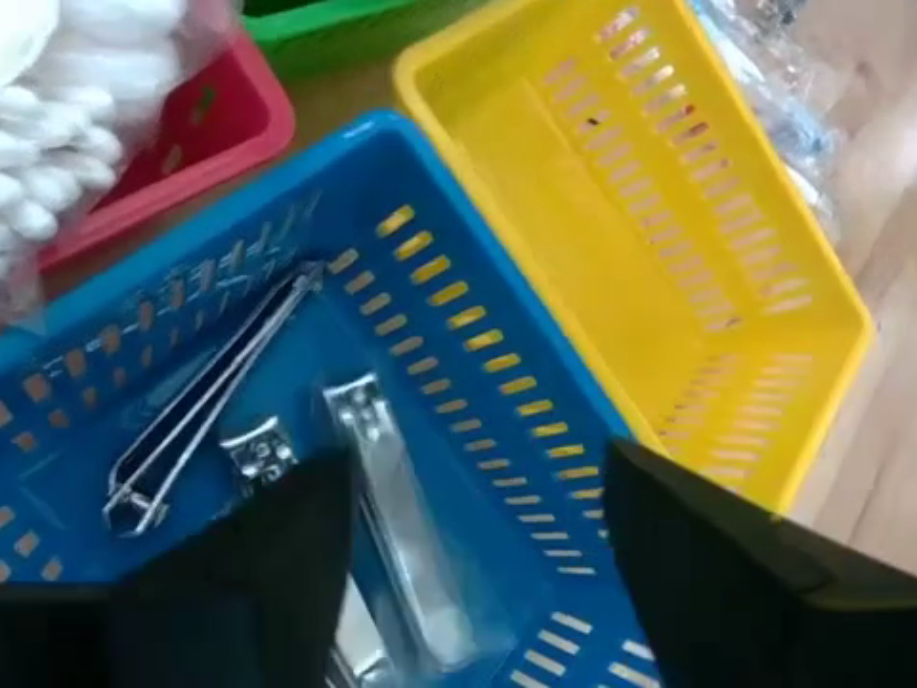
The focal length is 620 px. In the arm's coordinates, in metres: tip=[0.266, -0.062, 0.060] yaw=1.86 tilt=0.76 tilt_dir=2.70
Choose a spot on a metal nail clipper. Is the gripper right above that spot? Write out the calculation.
Metal nail clipper: pixel (384, 507)
Where the gripper would land: (328, 462)
Error right in the image ≈ 0.013 m
Error up in the image ≈ -0.012 m
Image right, in the arm's axes = (cos(yaw), sin(yaw)) = (cos(1.86), sin(1.86)) = (-0.285, 0.958)
Image up, in the arm's axes = (-sin(yaw), cos(yaw)) = (-0.958, -0.285)
Move = error right × image right + error up × image up = 0.013 × (-0.285, 0.958) + (-0.012) × (-0.958, -0.285) = (0.008, 0.016) m
Goal = tip + move = (0.266, -0.062) + (0.008, 0.016) = (0.274, -0.046) m
Length of the move = √(0.008² + 0.016²) = 0.018 m
Lined up (within 0.02 m)? 0.018 < 0.02, so yes
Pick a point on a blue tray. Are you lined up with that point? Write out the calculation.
Blue tray: pixel (31, 400)
Where the gripper would land: (328, 462)
Error right in the image ≈ -0.068 m
Error up in the image ≈ 0.009 m
Image right, in the arm's axes = (cos(yaw), sin(yaw)) = (cos(1.86), sin(1.86)) = (-0.285, 0.958)
Image up, in the arm's axes = (-sin(yaw), cos(yaw)) = (-0.958, -0.285)
Move = error right × image right + error up × image up = -0.068 × (-0.285, 0.958) + 0.009 × (-0.958, -0.285) = (0.011, -0.068) m
Goal = tip + move = (0.266, -0.062) + (0.011, -0.068) = (0.277, -0.130) m
Length of the move = √(0.011² + (-0.068)²) = 0.069 m
Lined up (within 0.02 m)? 0.069 ≥ 0.02, so no
